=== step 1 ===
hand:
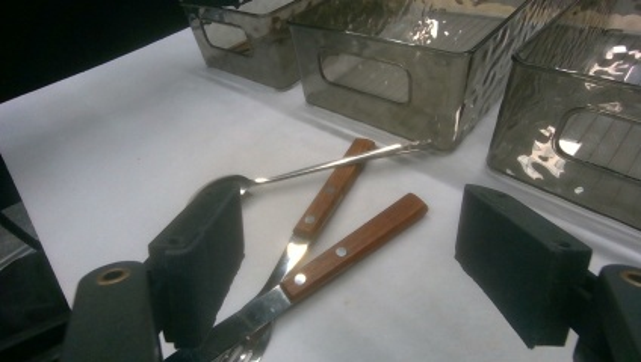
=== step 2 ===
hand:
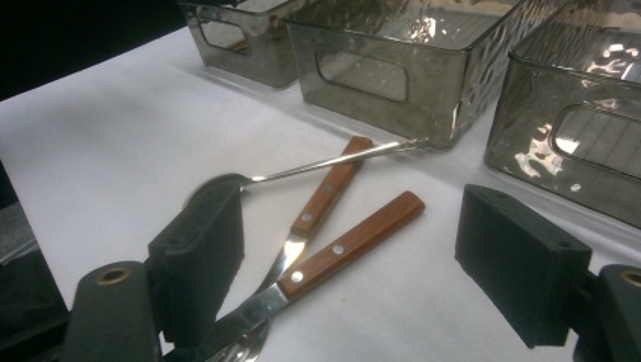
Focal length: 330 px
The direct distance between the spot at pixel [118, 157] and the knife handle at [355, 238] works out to 239 mm.
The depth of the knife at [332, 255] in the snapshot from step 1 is 179 mm.
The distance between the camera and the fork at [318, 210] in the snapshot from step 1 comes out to 203 mm.
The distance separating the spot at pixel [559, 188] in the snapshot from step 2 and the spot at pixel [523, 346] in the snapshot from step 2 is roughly 96 mm.
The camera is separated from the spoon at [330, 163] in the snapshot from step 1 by 233 mm.
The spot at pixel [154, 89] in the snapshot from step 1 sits 388 mm from the camera.
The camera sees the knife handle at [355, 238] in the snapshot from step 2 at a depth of 185 mm.
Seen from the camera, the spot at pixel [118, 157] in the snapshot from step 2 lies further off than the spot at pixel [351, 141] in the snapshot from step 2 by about 48 mm.
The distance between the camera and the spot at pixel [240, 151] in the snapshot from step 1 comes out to 279 mm.
